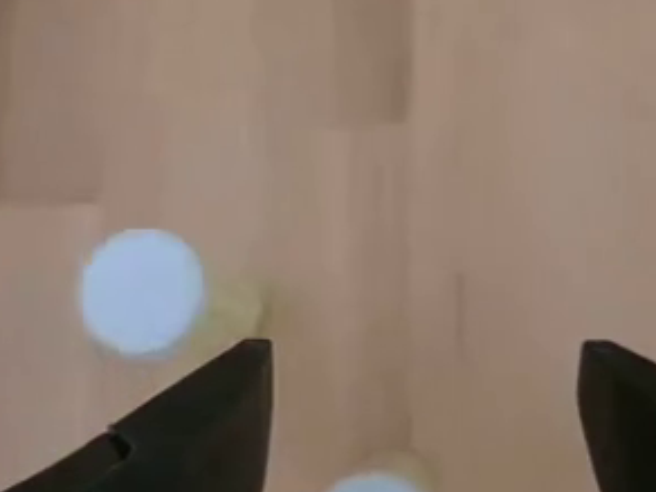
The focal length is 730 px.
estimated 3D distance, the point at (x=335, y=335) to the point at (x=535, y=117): 8.5 cm
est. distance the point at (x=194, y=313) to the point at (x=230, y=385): 6.4 cm
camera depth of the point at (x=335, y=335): 20.8 cm
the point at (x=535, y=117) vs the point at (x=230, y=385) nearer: the point at (x=230, y=385)
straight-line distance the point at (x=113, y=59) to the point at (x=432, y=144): 10.4 cm
